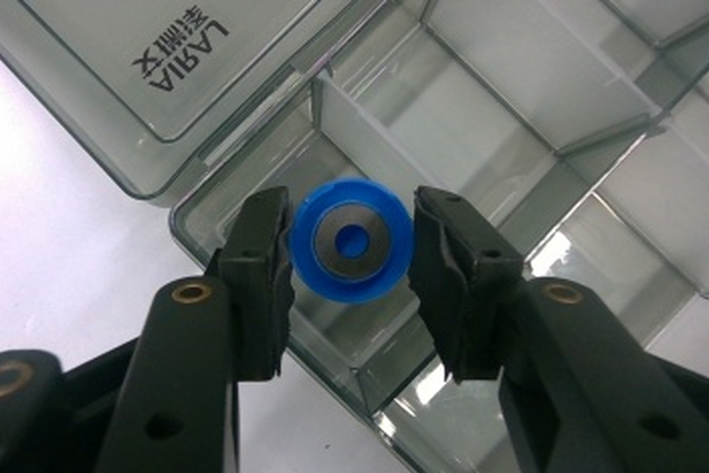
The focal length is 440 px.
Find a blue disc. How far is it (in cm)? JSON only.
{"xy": [354, 195], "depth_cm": 9.5}
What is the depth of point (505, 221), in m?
0.140
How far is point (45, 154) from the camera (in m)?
0.139
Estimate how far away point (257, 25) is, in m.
0.123
